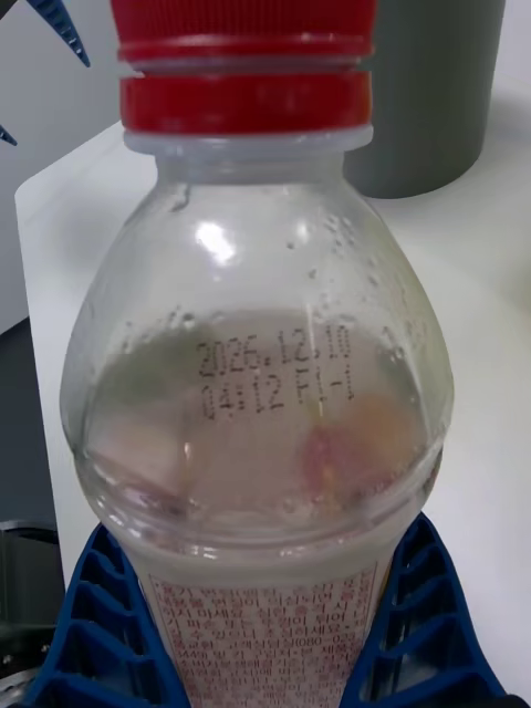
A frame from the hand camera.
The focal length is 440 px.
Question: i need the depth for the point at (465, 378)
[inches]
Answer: The depth is 12 inches.

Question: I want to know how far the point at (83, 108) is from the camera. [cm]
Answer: Maybe 87 centimeters.

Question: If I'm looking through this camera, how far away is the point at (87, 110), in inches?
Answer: 34 inches, roughly.

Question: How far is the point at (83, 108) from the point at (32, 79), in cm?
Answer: Roughly 10 centimeters.

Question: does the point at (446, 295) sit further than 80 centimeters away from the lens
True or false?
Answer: False

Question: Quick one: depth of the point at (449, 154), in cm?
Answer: 40 centimeters.

